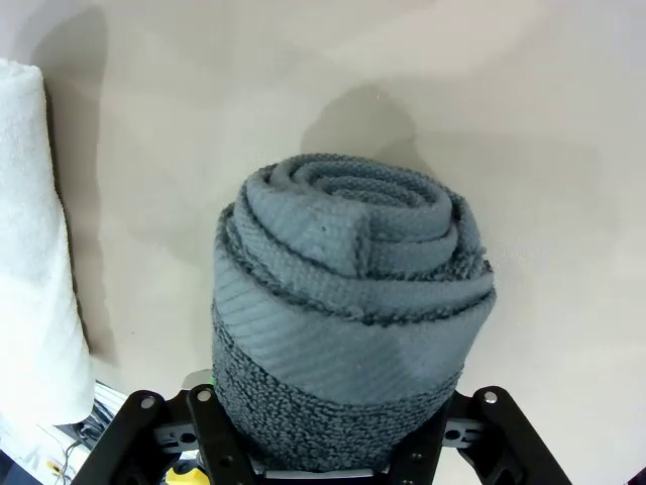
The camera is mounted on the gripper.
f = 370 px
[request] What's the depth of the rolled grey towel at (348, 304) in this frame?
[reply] About 6.8 cm from the camera.
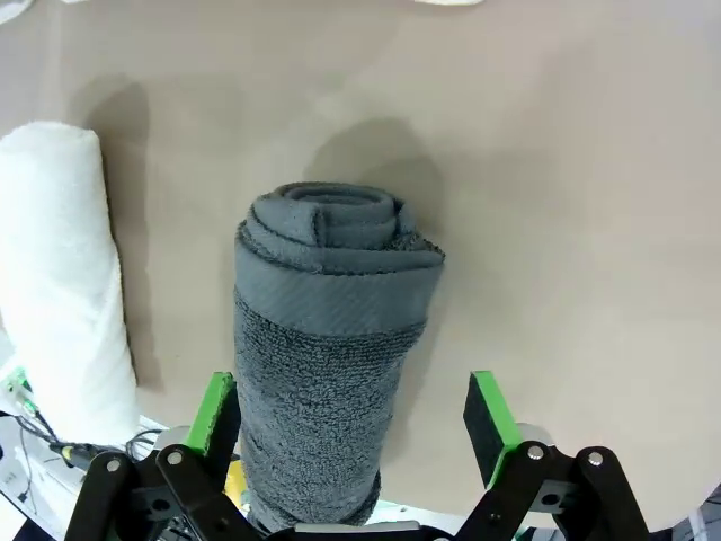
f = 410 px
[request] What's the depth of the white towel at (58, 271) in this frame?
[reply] About 17.6 cm from the camera.
